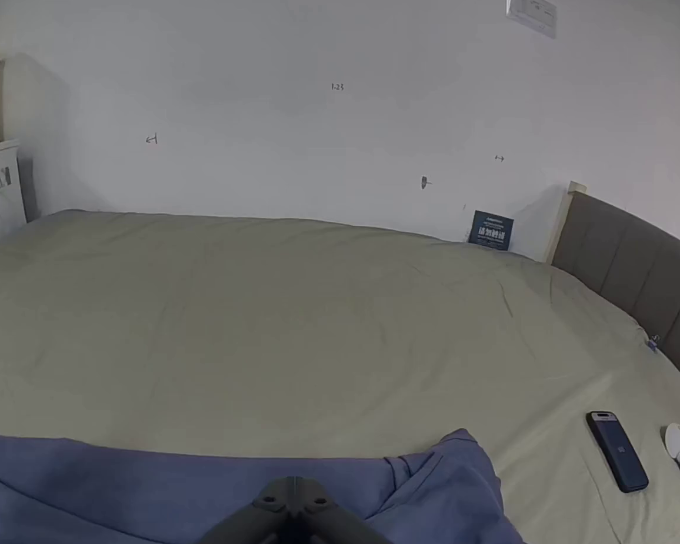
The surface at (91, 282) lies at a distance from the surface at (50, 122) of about 1.034 m.
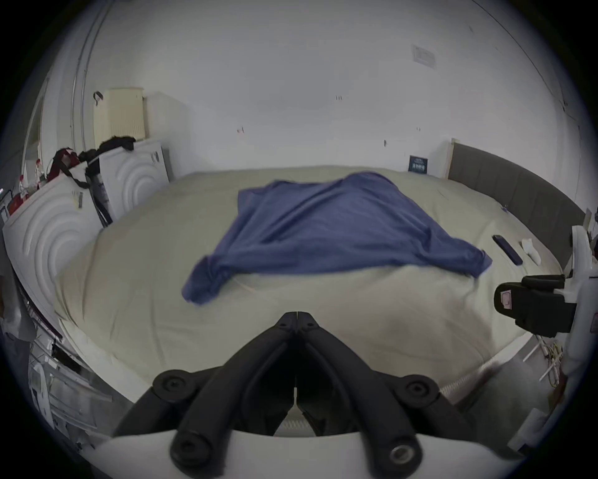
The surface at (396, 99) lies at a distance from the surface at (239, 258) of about 1.356 m.
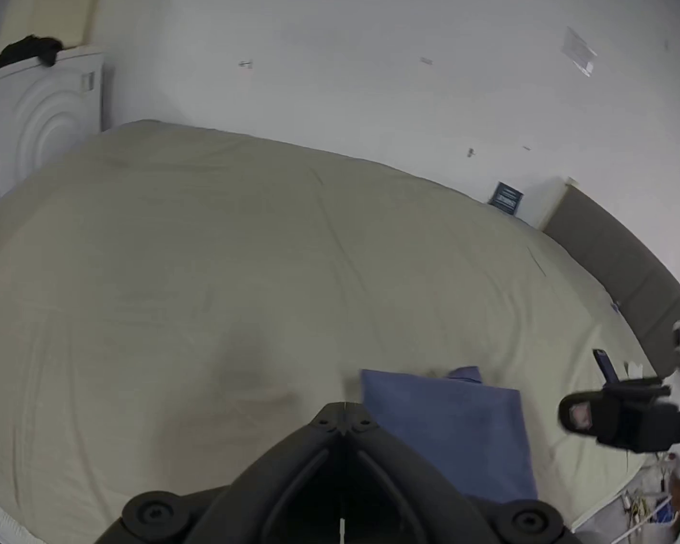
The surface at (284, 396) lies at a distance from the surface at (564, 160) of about 1.625 m.
